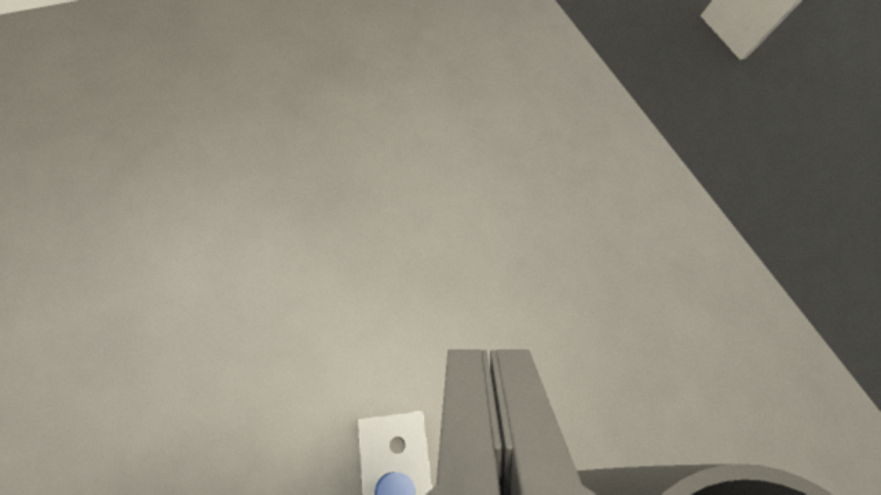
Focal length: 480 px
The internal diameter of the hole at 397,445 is 0.009 metres.
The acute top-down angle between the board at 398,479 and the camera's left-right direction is 82°.
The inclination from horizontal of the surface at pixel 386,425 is 0°.
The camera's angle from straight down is 26°.
